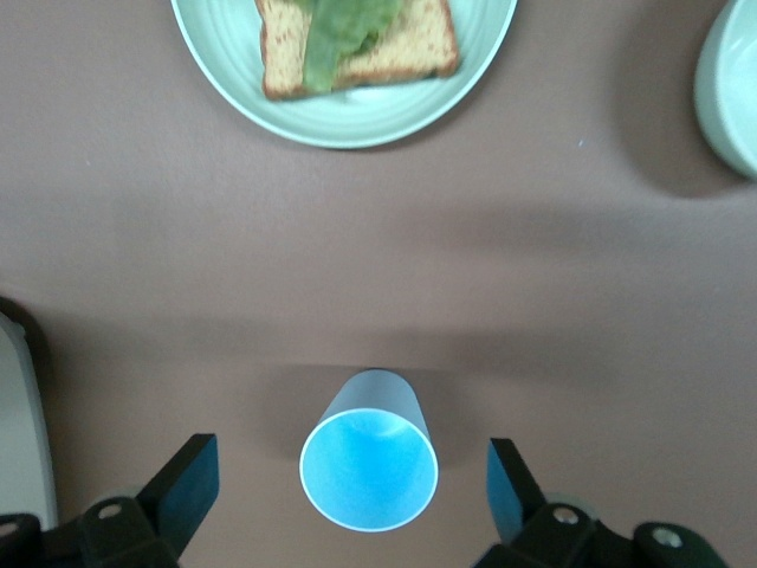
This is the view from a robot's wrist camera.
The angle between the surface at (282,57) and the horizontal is 3°.
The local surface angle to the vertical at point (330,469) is 4°.
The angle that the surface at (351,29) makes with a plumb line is 77°.
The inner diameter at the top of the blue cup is 7.3 cm.
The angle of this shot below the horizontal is 78°.
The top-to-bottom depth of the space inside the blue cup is 7.9 cm.
